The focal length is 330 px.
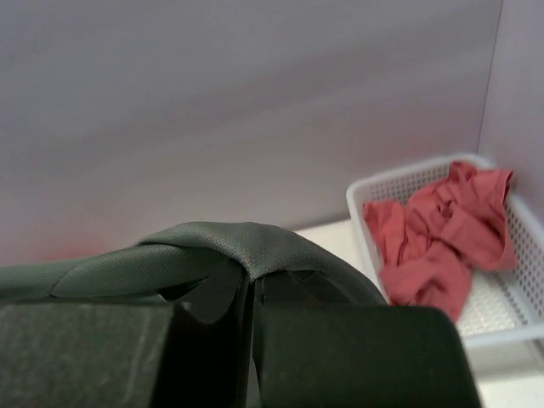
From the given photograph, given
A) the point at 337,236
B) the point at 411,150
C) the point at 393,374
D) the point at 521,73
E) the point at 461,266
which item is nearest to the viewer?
the point at 393,374

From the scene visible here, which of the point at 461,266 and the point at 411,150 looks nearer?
the point at 461,266

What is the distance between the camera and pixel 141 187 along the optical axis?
2.201 ft

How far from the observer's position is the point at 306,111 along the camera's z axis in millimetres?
564

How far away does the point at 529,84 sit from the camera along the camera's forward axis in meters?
0.442

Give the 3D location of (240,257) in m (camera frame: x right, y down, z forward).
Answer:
(-0.011, 0.016, 0.112)

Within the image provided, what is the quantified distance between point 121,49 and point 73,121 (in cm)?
16.5

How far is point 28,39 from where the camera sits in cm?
46.0

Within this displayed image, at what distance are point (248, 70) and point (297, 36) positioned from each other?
87 mm

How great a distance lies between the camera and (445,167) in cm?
64.4

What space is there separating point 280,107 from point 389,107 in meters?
0.188

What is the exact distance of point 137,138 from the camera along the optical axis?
587 millimetres

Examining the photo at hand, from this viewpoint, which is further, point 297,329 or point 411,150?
point 411,150

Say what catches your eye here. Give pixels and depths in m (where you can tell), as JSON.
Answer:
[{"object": "white mesh basket", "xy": [510, 328]}, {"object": "dusty pink t-shirts", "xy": [442, 237], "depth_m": 0.576}]

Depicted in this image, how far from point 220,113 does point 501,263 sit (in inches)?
20.24

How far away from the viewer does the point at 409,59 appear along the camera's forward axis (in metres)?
0.506

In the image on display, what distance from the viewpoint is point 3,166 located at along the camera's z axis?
0.615 meters

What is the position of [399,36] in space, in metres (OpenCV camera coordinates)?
(0.186, -0.252, 0.480)
